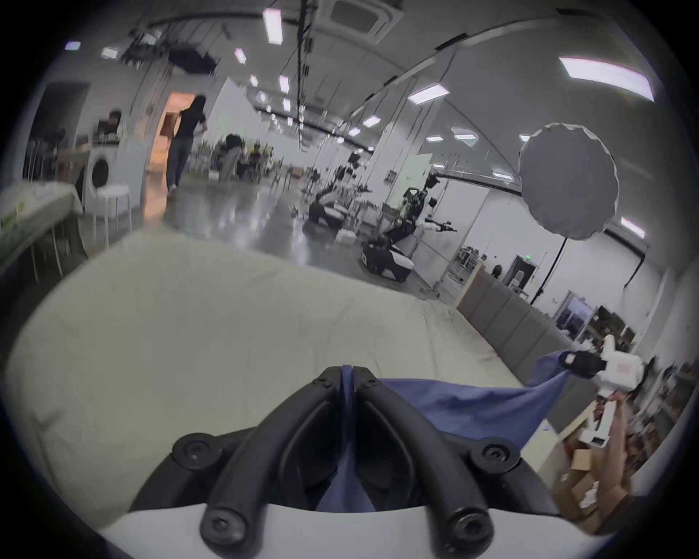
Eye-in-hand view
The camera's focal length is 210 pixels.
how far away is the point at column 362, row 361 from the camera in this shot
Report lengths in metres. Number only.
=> 0.588
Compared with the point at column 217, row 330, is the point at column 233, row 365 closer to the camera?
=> yes
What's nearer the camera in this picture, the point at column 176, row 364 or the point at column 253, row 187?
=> point at column 176, row 364
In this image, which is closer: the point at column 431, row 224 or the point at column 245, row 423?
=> point at column 245, row 423
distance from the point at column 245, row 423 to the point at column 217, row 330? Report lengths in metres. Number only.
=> 0.254
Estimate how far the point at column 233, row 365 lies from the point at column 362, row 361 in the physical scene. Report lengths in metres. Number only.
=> 0.360
